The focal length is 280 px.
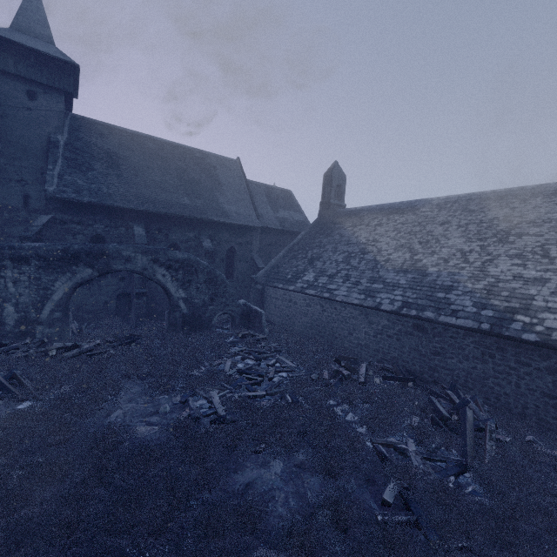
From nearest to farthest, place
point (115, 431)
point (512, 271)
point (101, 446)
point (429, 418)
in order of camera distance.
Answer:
point (101, 446) < point (115, 431) < point (429, 418) < point (512, 271)

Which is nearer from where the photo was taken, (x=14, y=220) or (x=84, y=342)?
(x=84, y=342)

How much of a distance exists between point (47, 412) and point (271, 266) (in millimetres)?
15771

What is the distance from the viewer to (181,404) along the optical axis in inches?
339

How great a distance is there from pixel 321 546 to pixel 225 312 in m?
12.7

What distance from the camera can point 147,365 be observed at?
10648 millimetres

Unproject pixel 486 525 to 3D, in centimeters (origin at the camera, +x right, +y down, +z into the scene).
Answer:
(364, 433, 489)

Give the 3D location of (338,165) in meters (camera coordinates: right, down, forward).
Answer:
(5.00, -9.46, 23.38)

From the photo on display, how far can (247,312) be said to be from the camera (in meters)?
17.1

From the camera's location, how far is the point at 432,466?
21.4 ft

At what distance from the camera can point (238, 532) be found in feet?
14.8

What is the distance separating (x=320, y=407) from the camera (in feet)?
27.3

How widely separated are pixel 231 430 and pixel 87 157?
1851 centimetres

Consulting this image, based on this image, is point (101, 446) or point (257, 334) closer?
point (101, 446)

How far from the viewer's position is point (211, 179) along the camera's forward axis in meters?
22.3

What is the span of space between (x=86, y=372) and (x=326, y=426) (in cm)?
846

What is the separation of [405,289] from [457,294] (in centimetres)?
210

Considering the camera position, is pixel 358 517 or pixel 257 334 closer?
pixel 358 517

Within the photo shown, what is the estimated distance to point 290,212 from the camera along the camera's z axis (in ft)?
86.5

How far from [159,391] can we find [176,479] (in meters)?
3.89

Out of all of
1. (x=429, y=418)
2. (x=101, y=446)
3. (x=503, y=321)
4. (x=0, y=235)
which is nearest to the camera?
(x=101, y=446)

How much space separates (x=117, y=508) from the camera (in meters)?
4.68

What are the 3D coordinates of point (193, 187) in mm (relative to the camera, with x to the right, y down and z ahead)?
(-6327, -6781, 20766)
